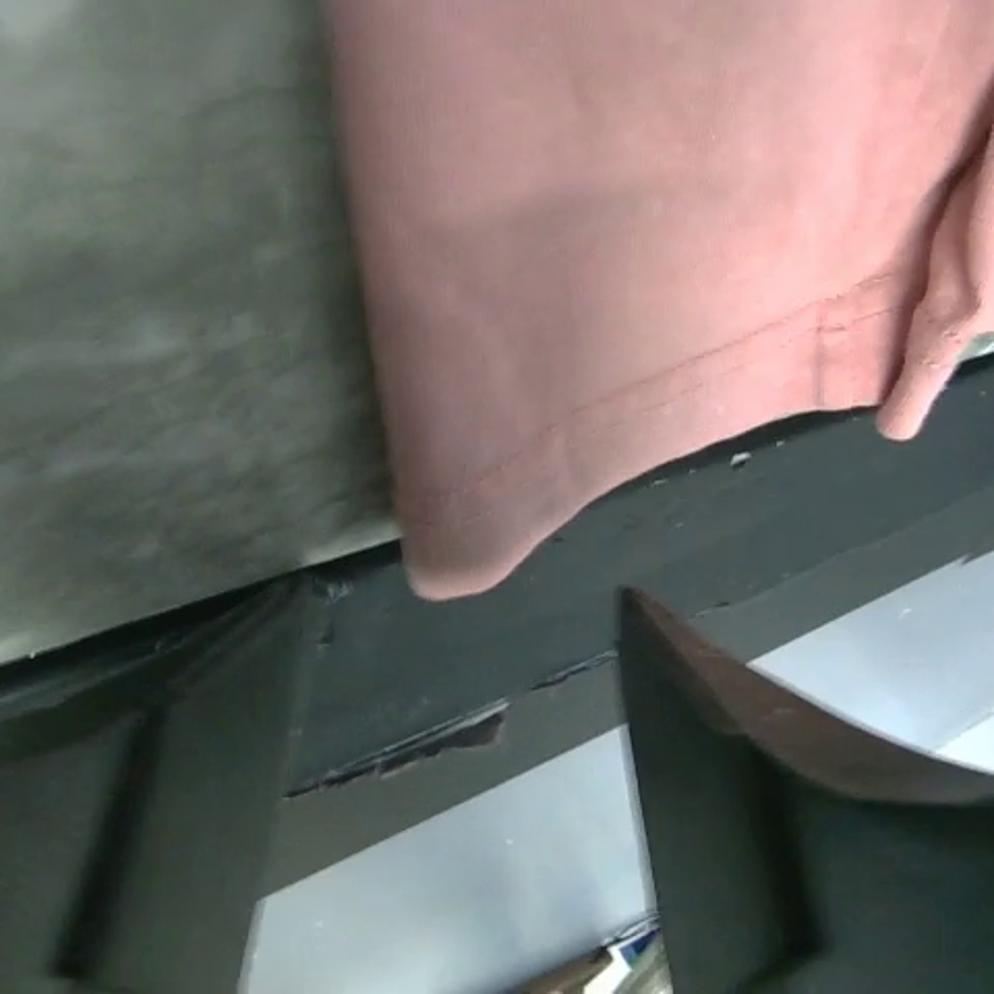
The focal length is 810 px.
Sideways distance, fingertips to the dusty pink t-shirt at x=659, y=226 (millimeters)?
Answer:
33mm right.
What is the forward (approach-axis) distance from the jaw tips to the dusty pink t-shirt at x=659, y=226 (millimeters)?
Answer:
40mm.
